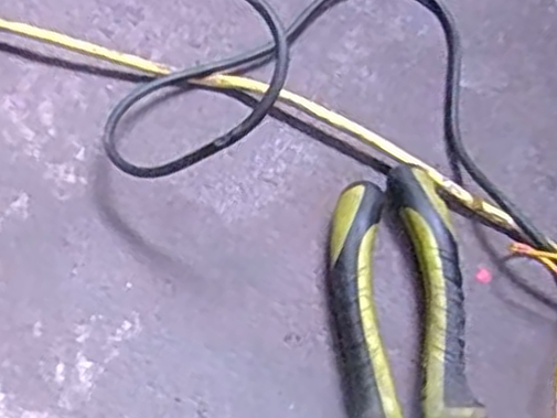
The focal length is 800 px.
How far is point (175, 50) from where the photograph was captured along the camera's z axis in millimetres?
441

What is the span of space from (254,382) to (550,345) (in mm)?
134

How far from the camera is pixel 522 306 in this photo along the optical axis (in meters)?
0.370

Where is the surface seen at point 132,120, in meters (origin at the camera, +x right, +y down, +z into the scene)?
(-0.075, -0.045, 0.413)

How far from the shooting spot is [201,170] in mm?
402

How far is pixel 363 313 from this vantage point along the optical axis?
348 mm

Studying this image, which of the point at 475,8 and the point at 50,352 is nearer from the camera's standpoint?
the point at 50,352

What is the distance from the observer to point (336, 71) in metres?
0.430

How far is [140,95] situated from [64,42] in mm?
51

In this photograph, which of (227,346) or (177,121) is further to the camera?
(177,121)

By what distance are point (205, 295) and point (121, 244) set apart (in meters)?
0.049

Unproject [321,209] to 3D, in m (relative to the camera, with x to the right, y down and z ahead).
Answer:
(0.021, 0.000, 0.391)

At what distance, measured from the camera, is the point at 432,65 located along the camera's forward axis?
0.431 metres

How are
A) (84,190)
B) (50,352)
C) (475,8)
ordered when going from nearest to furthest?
1. (50,352)
2. (84,190)
3. (475,8)

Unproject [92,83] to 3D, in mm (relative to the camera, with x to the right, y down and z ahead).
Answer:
(-100, -67, 428)

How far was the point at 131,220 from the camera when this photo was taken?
39.0 centimetres

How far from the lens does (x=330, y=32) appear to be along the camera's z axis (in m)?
0.442

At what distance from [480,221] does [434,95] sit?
76 mm

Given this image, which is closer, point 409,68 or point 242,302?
point 242,302

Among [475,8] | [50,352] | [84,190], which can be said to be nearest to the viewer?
[50,352]

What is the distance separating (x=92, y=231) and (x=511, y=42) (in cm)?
24.2

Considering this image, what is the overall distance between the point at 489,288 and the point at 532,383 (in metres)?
0.048

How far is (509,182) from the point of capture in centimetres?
39.9
